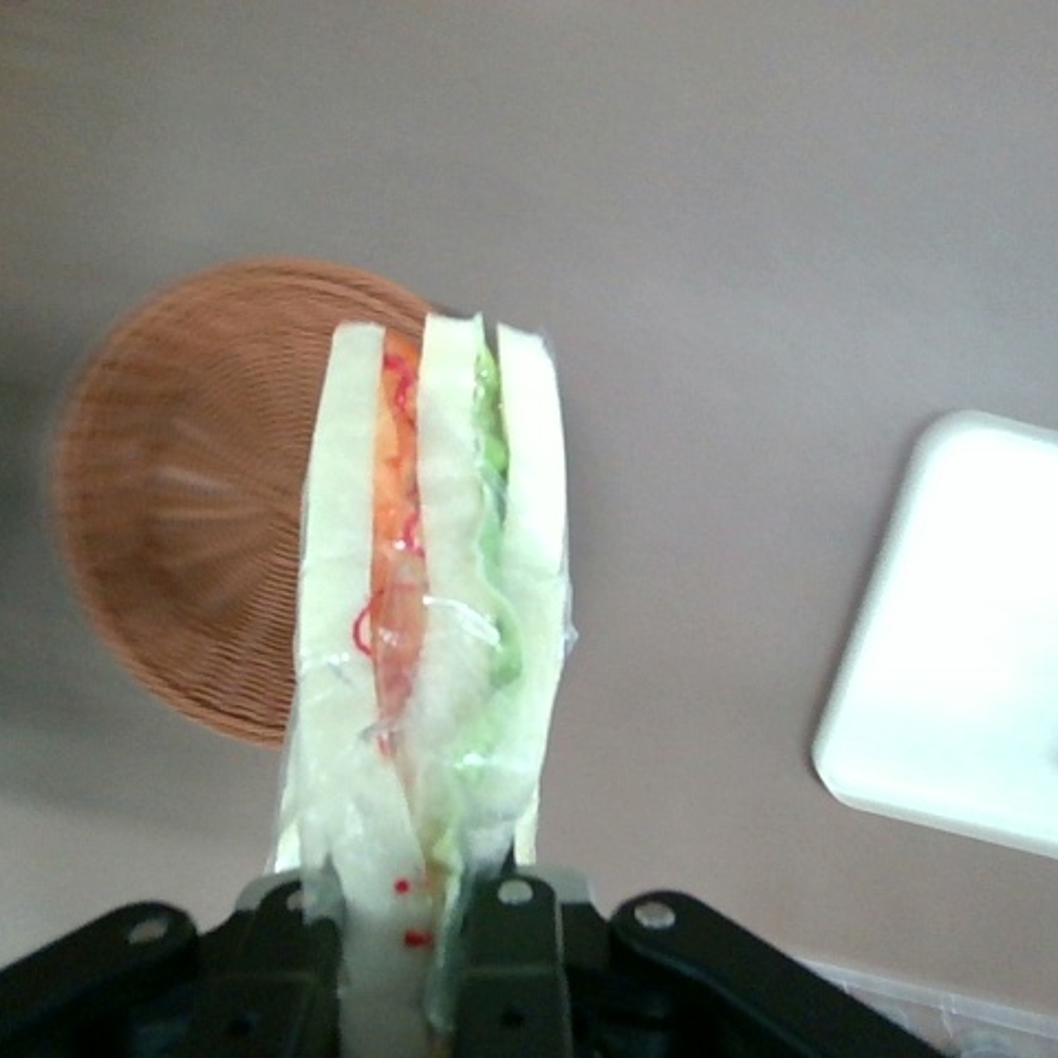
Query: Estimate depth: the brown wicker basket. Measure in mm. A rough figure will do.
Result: 535
